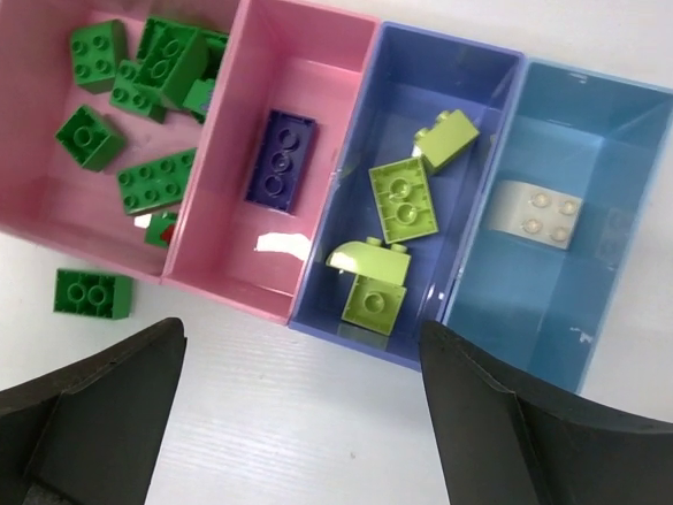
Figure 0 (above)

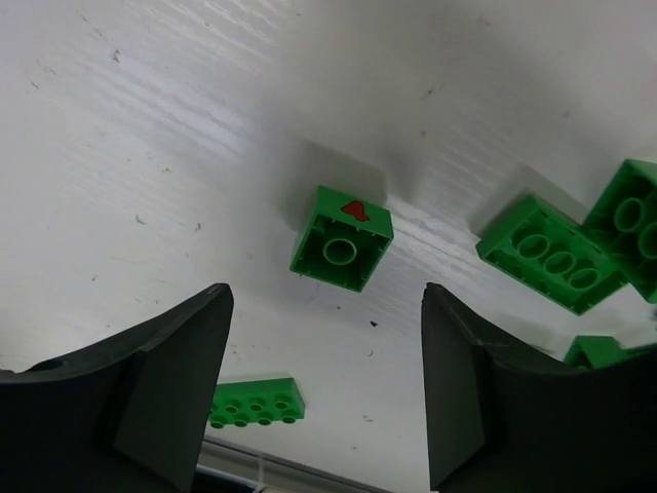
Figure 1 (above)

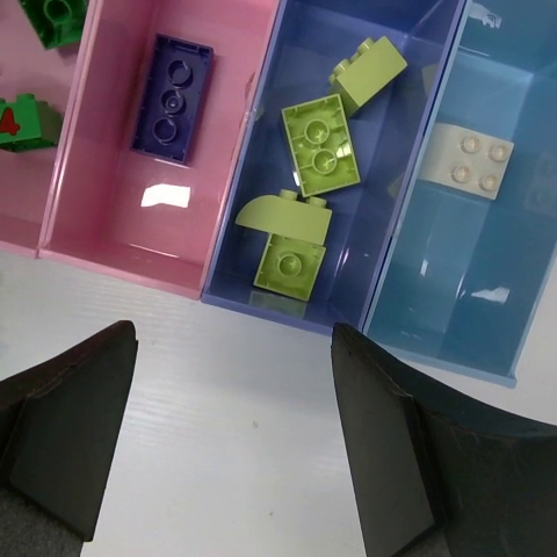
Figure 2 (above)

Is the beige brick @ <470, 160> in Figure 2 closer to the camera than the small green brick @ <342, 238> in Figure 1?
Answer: nope
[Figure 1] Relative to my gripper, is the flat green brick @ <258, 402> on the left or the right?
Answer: left
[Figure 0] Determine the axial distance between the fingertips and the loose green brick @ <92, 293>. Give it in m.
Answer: 0.107 meters
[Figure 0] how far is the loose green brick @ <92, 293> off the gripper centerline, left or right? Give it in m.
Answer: left by 0.151 meters
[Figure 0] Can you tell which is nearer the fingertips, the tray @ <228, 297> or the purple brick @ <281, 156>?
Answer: the tray
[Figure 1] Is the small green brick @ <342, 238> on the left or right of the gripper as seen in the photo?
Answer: right
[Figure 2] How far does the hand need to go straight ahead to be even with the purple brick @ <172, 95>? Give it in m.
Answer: 0.153 meters
